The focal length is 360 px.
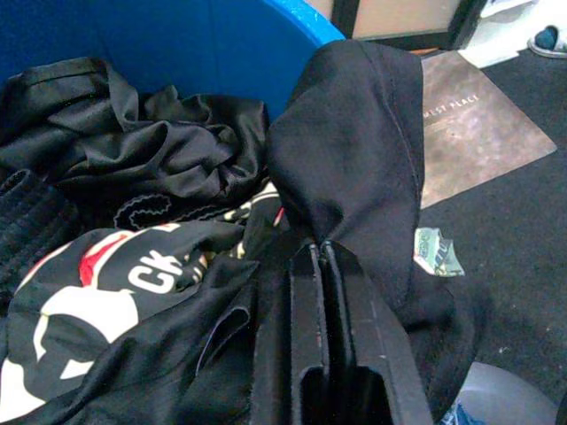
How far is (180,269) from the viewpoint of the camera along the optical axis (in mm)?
190

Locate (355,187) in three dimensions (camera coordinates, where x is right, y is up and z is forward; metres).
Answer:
(0.024, 0.008, 0.121)

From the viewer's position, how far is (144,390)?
153mm

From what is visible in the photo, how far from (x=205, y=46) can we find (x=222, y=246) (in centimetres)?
13.9

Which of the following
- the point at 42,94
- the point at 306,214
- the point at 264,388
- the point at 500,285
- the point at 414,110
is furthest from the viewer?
the point at 500,285

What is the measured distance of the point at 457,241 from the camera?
690 millimetres

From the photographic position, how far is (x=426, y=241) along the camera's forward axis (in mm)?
692

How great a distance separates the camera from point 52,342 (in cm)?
16.8

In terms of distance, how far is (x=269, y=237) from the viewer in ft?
0.76

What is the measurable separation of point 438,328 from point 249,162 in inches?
5.86

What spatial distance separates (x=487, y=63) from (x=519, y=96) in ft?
0.40

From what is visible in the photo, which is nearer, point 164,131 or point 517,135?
point 164,131

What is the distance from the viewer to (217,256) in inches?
8.08

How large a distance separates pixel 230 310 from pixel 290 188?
1.89 inches

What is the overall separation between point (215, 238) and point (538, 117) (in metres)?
0.92

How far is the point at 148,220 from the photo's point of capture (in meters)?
0.22

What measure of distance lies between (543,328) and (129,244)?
721mm

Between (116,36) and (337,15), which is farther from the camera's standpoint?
(337,15)

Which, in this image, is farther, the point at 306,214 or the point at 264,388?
the point at 306,214

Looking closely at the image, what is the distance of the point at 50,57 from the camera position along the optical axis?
243 mm

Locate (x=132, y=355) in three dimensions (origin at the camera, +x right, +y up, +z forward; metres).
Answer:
(-0.068, -0.066, 0.162)

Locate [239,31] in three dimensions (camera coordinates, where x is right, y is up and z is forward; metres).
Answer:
(-0.028, 0.114, 0.229)

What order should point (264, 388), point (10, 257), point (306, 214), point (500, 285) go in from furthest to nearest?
point (500, 285)
point (10, 257)
point (306, 214)
point (264, 388)
